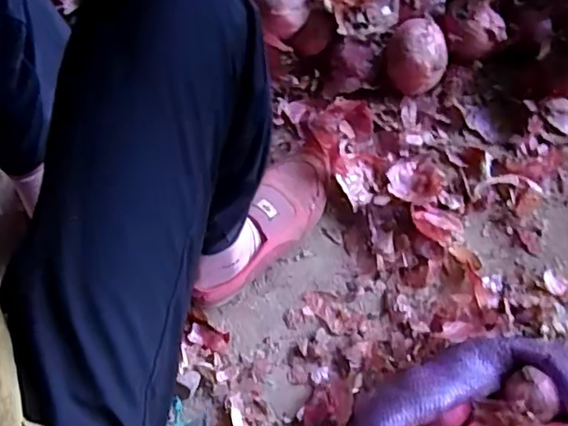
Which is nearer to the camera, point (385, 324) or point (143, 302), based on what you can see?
point (143, 302)

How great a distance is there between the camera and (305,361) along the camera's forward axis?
2.303ft

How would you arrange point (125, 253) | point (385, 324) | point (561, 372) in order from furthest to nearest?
point (385, 324)
point (561, 372)
point (125, 253)

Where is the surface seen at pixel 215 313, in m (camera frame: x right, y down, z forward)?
(-0.088, 0.129, 0.714)

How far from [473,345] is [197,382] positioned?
335mm

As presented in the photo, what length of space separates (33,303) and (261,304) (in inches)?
16.06

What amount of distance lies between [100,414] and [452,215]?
1.685 feet

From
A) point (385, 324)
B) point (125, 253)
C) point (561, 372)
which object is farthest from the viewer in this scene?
point (385, 324)

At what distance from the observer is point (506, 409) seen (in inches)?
23.99

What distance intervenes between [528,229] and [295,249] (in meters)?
0.31

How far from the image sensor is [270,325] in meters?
0.71

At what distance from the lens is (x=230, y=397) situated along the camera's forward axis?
685 millimetres

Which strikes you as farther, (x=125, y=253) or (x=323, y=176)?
(x=323, y=176)

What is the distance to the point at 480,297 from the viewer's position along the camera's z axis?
0.70 metres

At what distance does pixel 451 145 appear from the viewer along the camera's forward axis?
0.75 meters

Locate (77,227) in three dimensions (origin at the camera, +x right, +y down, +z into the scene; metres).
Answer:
(-0.120, 0.008, 0.328)

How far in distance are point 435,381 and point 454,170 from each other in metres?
0.28

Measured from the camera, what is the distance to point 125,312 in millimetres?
345

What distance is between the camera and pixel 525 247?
2.391 ft

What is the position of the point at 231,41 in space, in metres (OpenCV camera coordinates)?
(-0.030, -0.100, 0.329)

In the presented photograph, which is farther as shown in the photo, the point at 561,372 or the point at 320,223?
the point at 320,223

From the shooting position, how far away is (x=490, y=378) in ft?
2.04

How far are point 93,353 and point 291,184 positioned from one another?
0.42m
